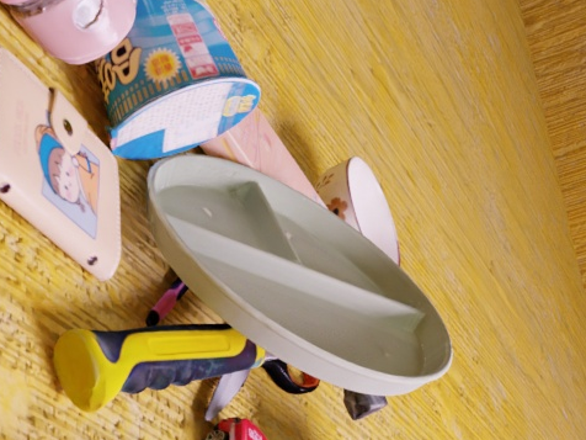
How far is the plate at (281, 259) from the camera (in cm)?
73.2
